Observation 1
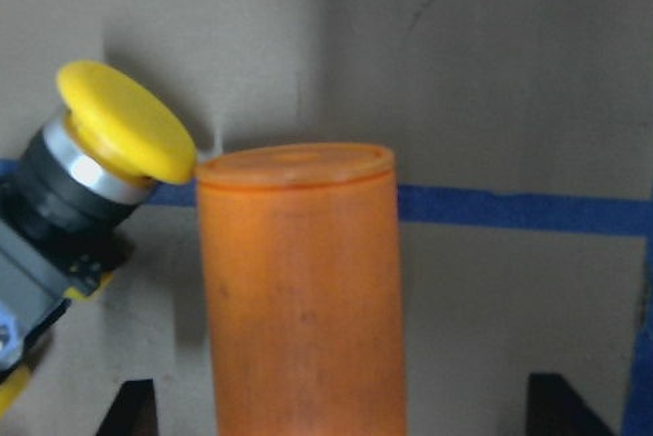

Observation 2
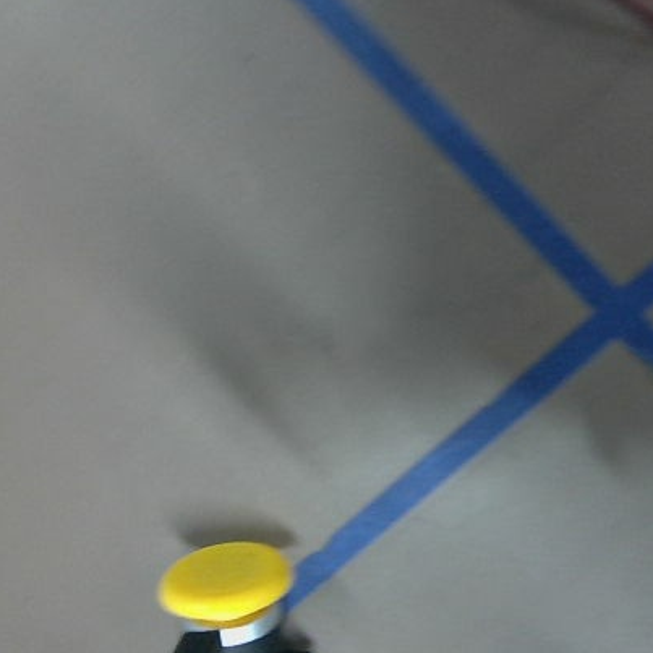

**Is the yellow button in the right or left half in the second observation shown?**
left

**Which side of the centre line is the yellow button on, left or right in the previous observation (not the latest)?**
left

